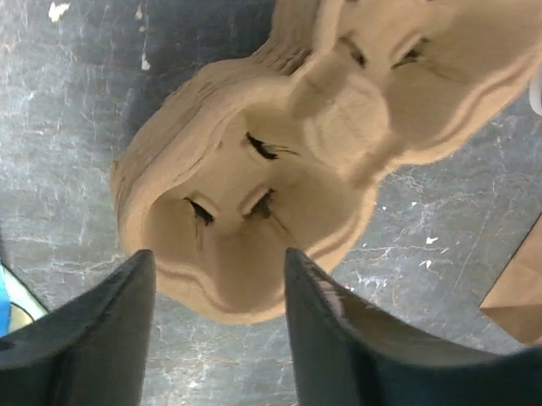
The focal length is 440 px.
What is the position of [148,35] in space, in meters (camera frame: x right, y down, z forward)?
(-0.063, -0.086, 0.219)

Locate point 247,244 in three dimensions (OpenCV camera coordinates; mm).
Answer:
(-13, 22, 231)

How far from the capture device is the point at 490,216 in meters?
0.391

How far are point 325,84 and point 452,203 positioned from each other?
0.736 feet

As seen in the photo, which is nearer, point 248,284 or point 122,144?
point 248,284

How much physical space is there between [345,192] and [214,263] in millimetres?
71

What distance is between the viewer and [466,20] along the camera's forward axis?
0.219m

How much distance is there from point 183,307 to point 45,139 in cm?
15.2

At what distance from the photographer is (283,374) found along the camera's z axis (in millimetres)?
391

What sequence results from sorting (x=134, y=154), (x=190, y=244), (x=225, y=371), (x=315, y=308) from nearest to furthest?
(x=315, y=308) → (x=134, y=154) → (x=190, y=244) → (x=225, y=371)

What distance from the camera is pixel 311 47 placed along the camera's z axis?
17.1 centimetres

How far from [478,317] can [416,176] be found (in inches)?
8.14

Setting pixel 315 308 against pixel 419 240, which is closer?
pixel 315 308

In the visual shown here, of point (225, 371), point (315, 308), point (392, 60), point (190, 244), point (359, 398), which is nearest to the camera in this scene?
point (359, 398)

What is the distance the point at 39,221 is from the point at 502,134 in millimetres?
330

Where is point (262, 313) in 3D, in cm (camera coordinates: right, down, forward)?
(-0.5, 5.5, 21.8)

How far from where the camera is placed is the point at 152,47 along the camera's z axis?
223mm

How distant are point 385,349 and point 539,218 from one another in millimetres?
408

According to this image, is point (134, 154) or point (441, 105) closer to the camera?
point (134, 154)

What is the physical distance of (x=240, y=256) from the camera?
0.227 metres

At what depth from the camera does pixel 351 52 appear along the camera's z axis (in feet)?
0.716

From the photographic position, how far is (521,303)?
0.428 m

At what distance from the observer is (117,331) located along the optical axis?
95 mm
